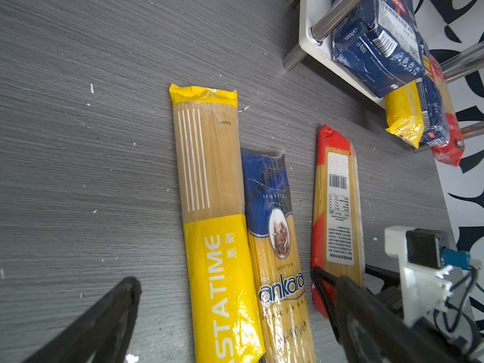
How far left or right of the fingertips is the wide Barilla box near [375, 37]? No need to be exact. Use a full sentence.
The left/right displacement of the wide Barilla box near [375, 37] relative to the tool tip is 20 centimeters to the right.
How far forward along the tool axis does the wide Barilla box near [375, 37] sit relative to the gripper's fingertips? No need to be exact. Use a full sentence.
The forward offset of the wide Barilla box near [375, 37] from the gripper's fingertips along the gripper's axis is 27 centimeters.
How far is it, along the gripper's heading, from the fingertips to the yellow PASTATIME bag near [224, 300]? No need to be exact. Use a full sentence.
Projected onto the approach axis, the distance from the fingertips to the yellow PASTATIME bag near [224, 300] comes to 6 centimeters.
Determine whether the gripper is lined up with the yellow PASTATIME bag near [224, 300] to a tolerance of 3.9 centimeters.
No
